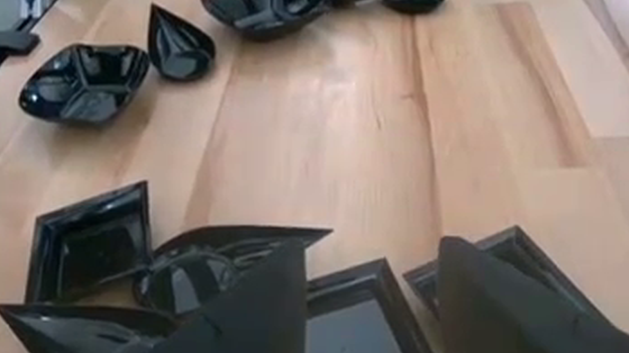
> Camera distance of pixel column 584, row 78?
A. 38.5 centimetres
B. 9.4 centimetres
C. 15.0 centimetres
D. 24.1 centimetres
A.
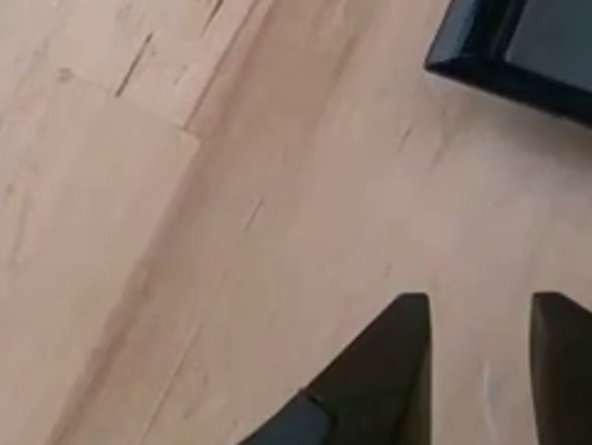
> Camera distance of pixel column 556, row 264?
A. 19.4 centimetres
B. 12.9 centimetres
B.
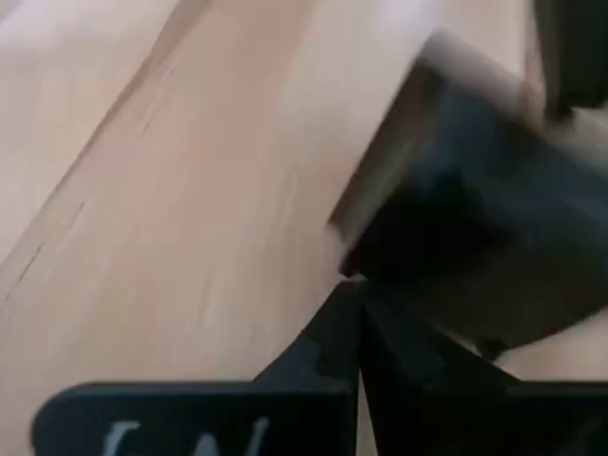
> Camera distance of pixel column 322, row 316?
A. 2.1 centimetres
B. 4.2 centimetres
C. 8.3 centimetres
C.
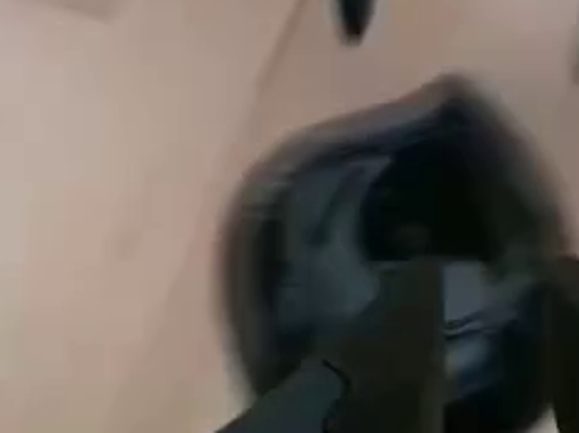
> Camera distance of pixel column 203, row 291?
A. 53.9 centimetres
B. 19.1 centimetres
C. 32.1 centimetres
B.
